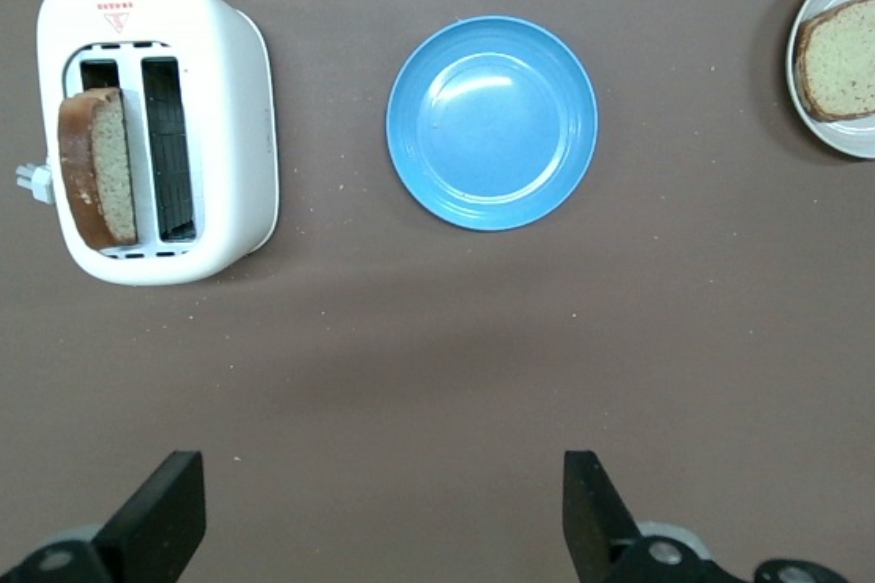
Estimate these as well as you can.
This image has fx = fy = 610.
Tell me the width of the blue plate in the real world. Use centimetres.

about 19.8 cm

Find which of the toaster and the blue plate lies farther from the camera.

the blue plate

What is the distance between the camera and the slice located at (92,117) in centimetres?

about 37.7 cm

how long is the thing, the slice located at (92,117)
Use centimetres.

about 9.9 cm

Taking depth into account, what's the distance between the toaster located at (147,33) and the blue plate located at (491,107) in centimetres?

about 30.6 cm

